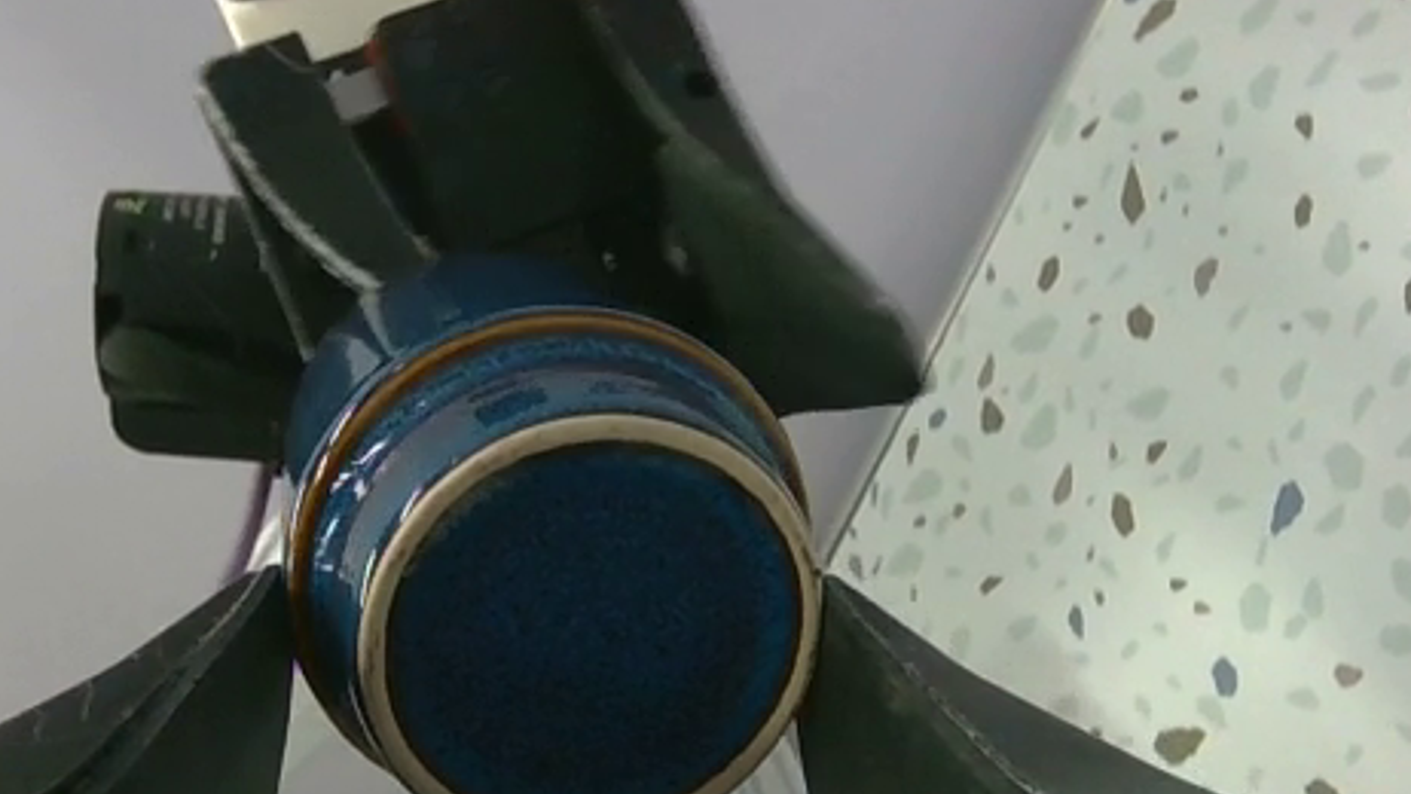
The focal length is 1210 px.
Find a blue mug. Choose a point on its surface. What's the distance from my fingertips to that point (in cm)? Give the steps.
Where the fingertips would meet: pixel (547, 594), depth: about 14.9 cm
Blue mug: pixel (551, 575), depth: about 12.2 cm
Forward = object depth - fingertip depth = 12.2 - 14.9 = -2.7 cm
Right of the fingertips: about 0.1 cm
Down from the fingertips: about -0.5 cm
Distance = sqrt(forward^2 + right^2 + down^2) = sqrt((-2.7)^2 + 0.1^2 + (-0.5)^2) = 2.7 cm
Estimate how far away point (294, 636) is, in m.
0.136
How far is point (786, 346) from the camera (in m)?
0.196
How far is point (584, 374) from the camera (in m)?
0.126
